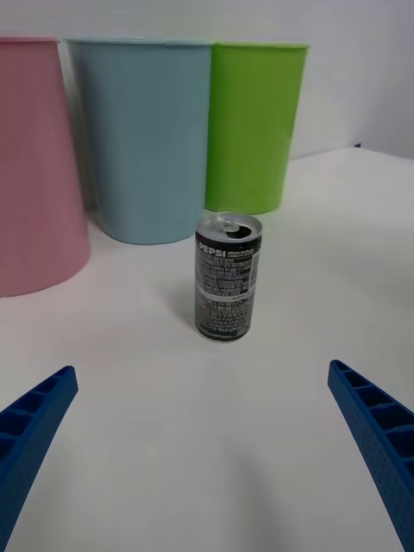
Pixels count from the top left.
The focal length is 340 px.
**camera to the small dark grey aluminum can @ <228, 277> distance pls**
26.2 centimeters

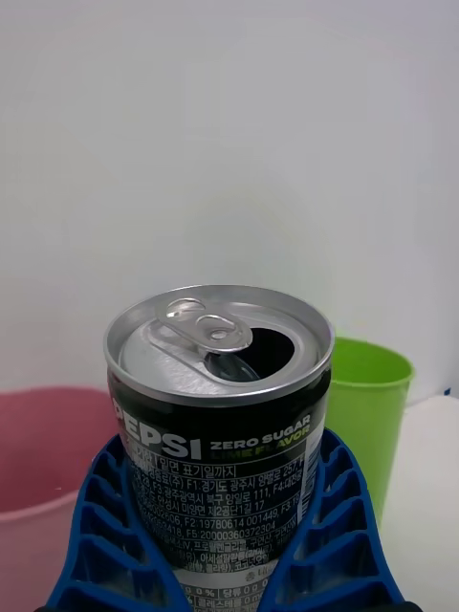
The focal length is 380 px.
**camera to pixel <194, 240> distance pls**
41.9 centimeters

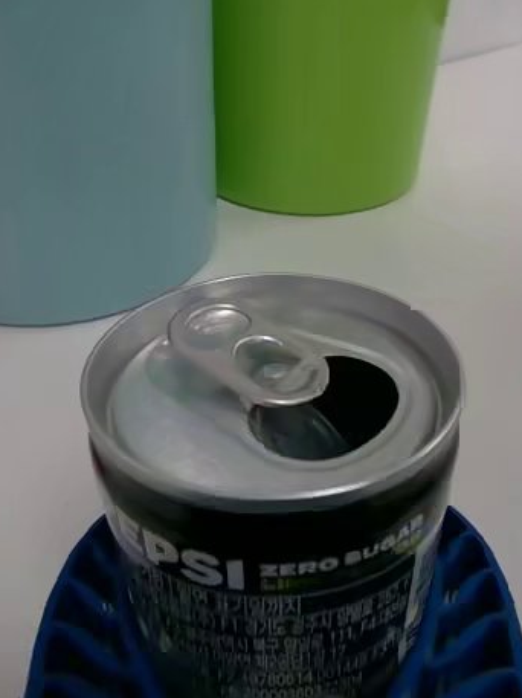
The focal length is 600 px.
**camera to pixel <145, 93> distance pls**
22.0 centimeters

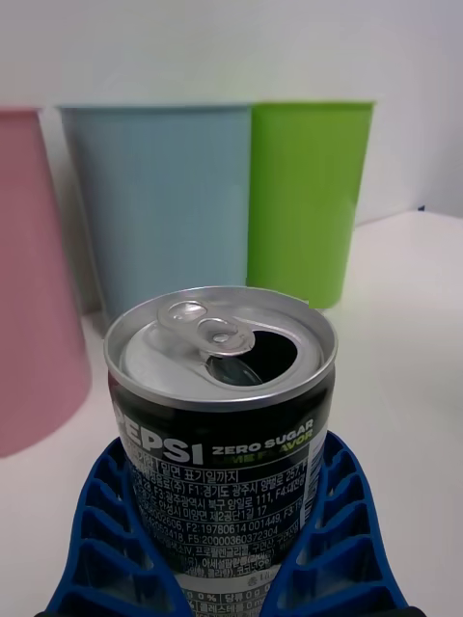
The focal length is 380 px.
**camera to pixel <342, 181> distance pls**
38.3 centimeters

